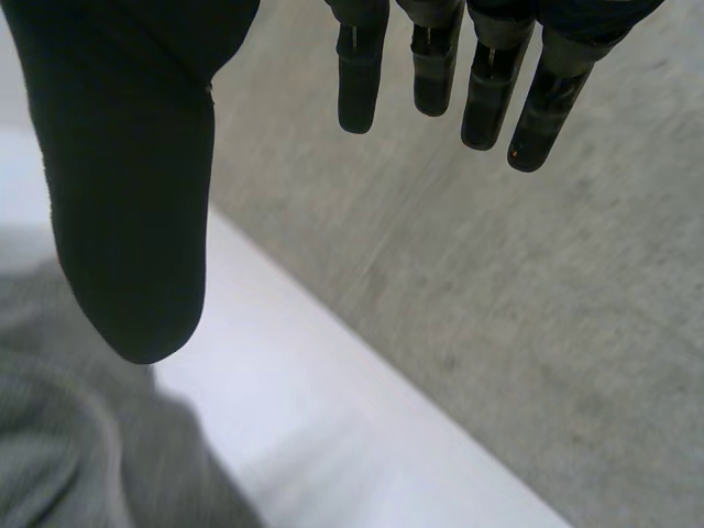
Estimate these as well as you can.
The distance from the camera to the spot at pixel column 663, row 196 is 56 cm.
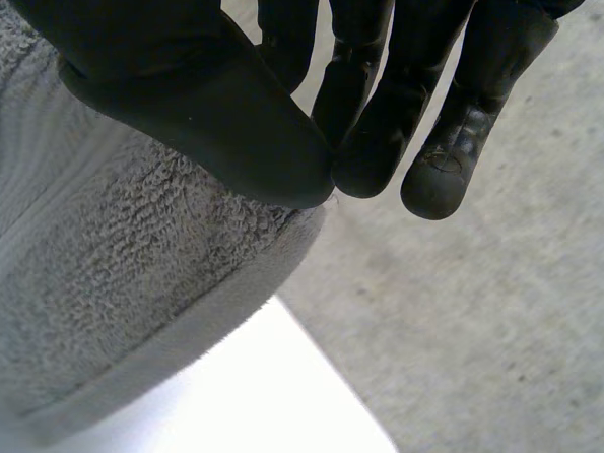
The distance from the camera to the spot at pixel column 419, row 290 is 58 cm.
